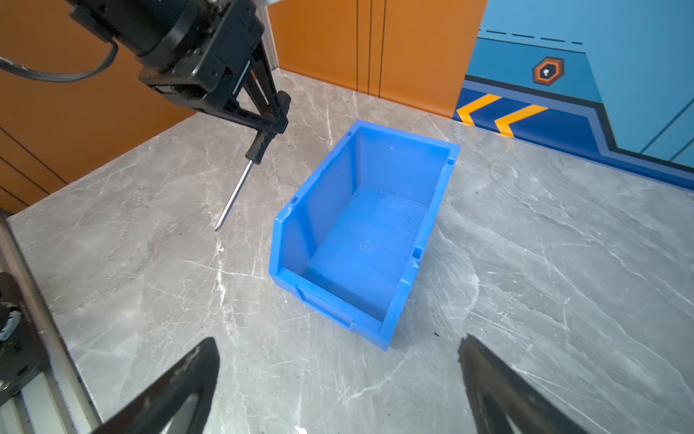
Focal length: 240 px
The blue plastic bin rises 11.2 cm from the tabletop.
